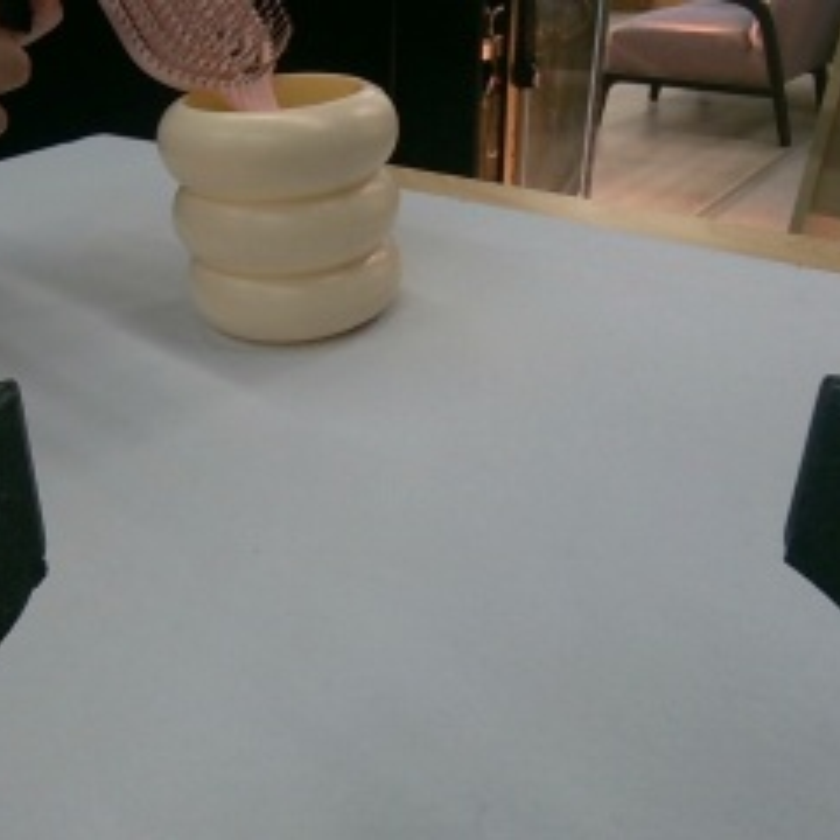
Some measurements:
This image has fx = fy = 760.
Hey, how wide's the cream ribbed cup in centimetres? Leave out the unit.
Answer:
9.6
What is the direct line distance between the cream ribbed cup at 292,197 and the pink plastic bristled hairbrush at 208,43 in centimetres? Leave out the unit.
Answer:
7.8
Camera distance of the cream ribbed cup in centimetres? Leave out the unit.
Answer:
30.4
